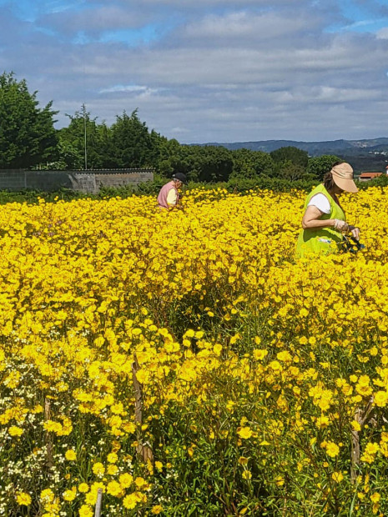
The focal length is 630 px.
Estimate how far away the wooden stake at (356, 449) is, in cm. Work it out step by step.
Edge pixels: (357, 408), (353, 481)
Physical span ≈ 32.2 cm
Span in the image = √((357 - 353)² + (481 - 408)²) = 73 px
Distance = focal length · physical span / span in the image = 630 · 32.2 / 73 = 277.9 cm
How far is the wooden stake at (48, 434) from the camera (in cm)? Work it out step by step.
Edge pixels: (46, 395), (49, 468)
Physical span ≈ 33.1 cm
Span in the image = √((49 - 46)² + (468 - 395)²) = 73 px
Distance = focal length · physical span / span in the image = 630 · 33.1 / 73 = 285.7 cm
